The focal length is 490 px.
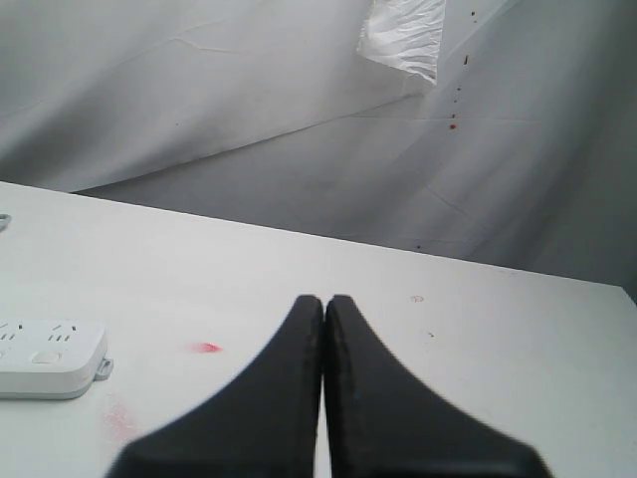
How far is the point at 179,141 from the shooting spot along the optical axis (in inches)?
39.29

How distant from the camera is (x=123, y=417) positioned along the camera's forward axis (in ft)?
1.240

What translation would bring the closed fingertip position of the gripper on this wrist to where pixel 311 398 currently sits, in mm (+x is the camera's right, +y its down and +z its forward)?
(-3, -7, -47)

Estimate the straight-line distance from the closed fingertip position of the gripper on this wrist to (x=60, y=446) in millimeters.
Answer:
318

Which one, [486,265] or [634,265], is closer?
[486,265]

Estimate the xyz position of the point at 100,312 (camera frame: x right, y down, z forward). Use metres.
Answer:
(-0.218, 0.095, 0.496)

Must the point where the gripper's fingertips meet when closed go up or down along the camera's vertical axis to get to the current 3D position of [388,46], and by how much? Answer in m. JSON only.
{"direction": "up", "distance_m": 0.318}

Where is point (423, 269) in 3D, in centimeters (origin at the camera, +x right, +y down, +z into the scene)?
(14.6, 7.1, 67.4)

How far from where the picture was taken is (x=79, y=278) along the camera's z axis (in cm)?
54.8

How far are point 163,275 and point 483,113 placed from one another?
65.6 centimetres

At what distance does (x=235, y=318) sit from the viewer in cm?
51.5

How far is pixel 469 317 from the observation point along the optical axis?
575 mm

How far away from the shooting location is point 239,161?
1.013 metres

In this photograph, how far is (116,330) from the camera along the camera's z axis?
47.4cm

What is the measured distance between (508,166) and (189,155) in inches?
25.06

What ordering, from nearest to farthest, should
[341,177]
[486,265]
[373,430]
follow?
[373,430] < [486,265] < [341,177]

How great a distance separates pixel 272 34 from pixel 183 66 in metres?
0.180

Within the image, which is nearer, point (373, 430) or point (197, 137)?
point (373, 430)

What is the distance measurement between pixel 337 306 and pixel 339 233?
3.114 ft

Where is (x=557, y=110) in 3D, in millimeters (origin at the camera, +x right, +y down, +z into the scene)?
(439, -197, 904)

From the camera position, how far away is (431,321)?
0.556 m

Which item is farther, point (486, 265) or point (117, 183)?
point (117, 183)

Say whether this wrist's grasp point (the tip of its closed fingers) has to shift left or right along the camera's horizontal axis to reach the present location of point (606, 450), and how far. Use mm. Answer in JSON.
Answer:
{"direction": "right", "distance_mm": 239}

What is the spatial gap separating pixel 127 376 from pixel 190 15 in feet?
2.272

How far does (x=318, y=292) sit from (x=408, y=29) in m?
0.490

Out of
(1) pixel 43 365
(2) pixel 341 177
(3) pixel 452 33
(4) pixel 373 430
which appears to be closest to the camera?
(4) pixel 373 430

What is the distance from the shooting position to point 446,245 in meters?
1.044
